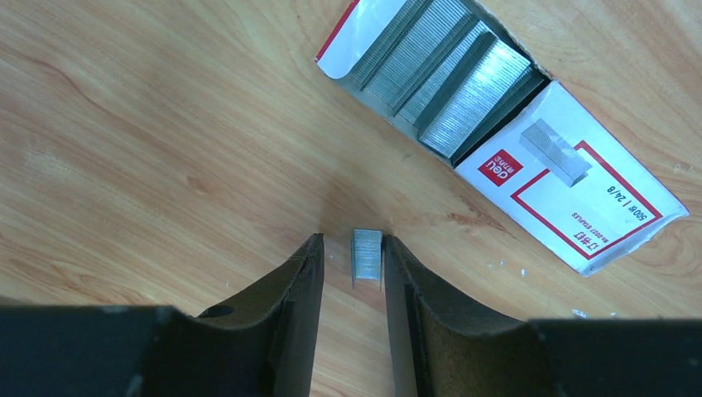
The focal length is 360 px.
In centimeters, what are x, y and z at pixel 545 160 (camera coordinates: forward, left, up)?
(10.9, -5.7, 1.3)

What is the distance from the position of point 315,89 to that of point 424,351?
3.47 inches

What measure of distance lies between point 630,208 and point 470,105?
0.209 feet

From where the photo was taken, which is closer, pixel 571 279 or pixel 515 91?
pixel 515 91

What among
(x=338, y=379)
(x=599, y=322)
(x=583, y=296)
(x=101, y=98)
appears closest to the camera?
(x=599, y=322)

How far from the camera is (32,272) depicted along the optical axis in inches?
7.66

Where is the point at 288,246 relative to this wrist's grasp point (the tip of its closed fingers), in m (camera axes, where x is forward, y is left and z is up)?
(0.010, 0.029, -0.002)

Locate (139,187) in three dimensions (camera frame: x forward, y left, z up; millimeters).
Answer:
(151, 93, 6)

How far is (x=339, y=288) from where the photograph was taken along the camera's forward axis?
17.1 cm

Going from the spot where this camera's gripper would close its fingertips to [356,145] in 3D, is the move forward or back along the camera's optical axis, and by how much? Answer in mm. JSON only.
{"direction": "back", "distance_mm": 22}

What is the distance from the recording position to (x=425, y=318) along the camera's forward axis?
71 mm

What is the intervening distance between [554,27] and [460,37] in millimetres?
27

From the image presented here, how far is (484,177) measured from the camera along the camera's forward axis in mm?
116

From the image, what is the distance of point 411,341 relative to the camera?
7.2cm

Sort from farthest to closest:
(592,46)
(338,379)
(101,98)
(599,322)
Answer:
1. (338,379)
2. (101,98)
3. (592,46)
4. (599,322)

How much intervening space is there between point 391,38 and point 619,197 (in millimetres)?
87

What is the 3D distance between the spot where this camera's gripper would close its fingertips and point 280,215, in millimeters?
33

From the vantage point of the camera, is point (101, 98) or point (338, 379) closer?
point (101, 98)

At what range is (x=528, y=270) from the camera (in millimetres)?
150

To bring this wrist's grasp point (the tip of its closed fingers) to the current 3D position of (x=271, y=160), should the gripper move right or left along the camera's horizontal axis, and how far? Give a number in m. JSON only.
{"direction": "left", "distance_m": 0.031}

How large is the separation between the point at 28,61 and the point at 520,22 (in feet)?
0.539

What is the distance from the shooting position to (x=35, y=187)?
15.9cm

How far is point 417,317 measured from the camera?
0.243 feet

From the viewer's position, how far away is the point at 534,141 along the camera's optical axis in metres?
0.106

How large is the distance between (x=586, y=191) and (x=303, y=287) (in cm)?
9.3

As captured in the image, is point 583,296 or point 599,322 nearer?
point 599,322

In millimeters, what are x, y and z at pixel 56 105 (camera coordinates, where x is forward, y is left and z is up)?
(134, 114, 37)
